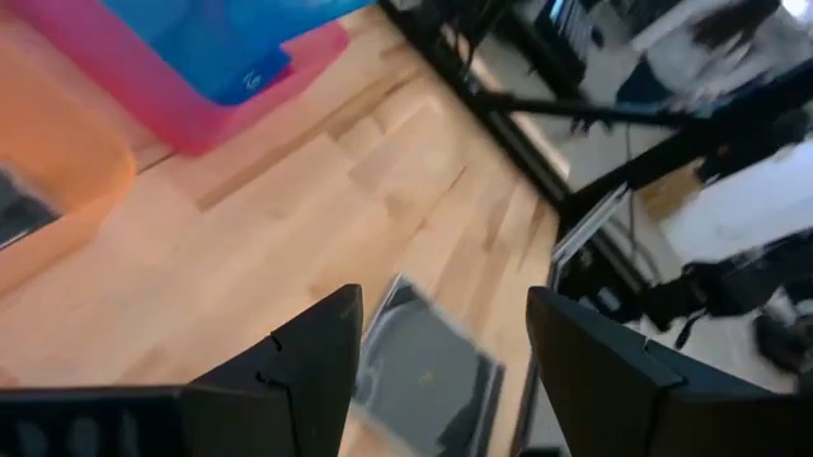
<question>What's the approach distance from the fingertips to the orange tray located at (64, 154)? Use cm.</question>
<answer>15.8 centimeters.</answer>
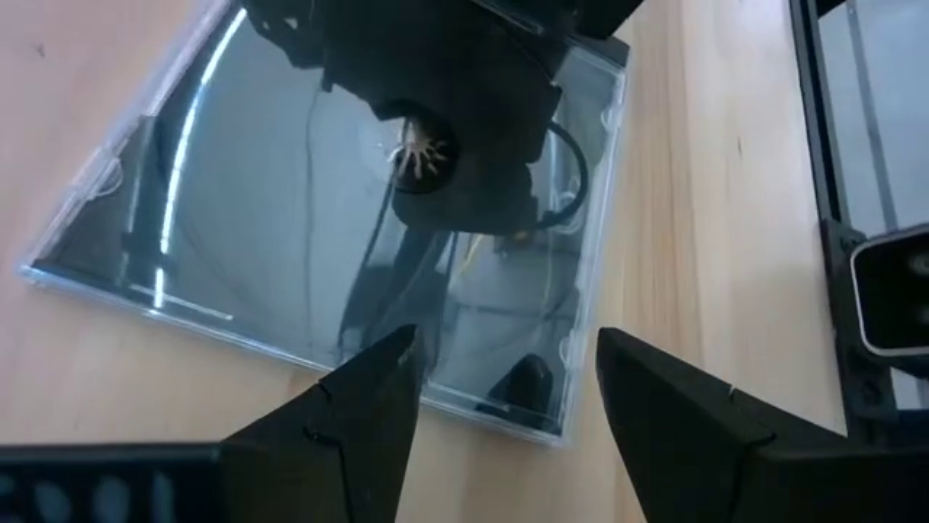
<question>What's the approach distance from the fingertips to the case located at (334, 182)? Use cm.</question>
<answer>4.5 centimeters.</answer>
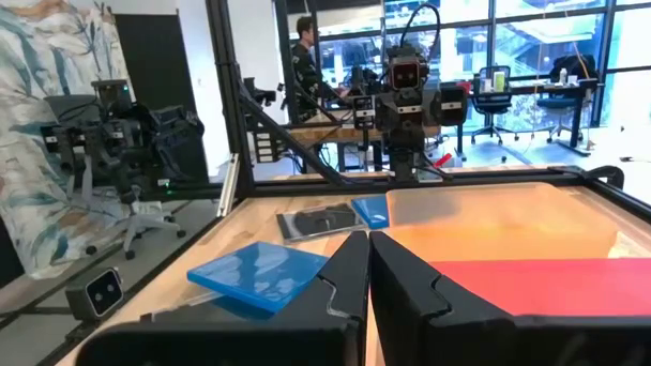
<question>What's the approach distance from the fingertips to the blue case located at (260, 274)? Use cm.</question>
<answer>28.3 centimeters.</answer>
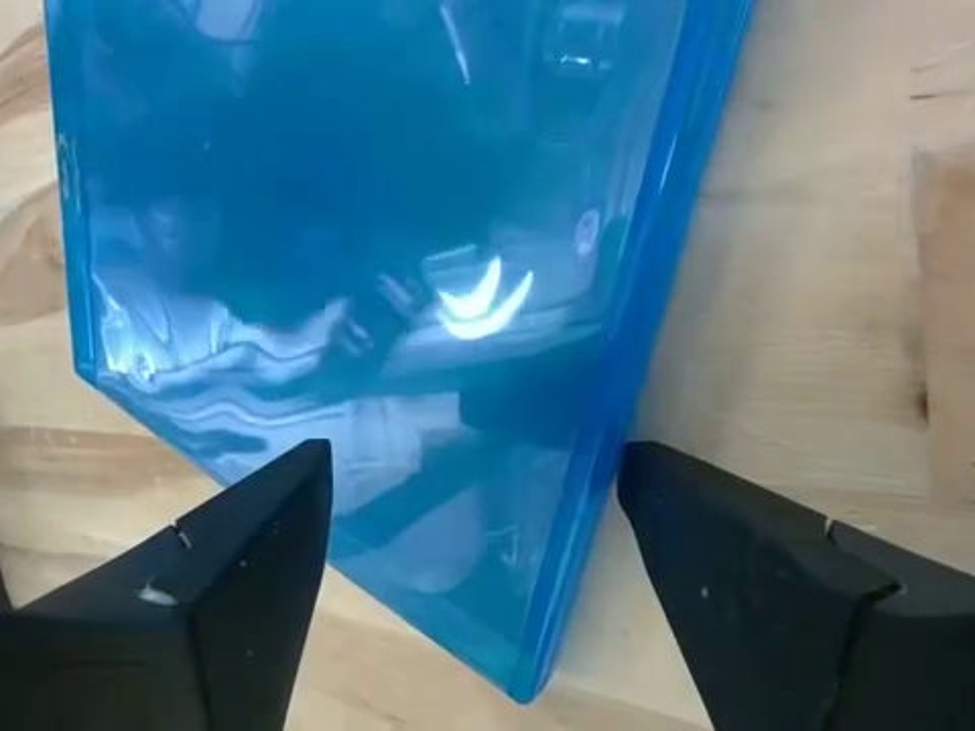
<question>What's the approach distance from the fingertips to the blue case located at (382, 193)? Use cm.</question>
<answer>2.6 centimeters.</answer>
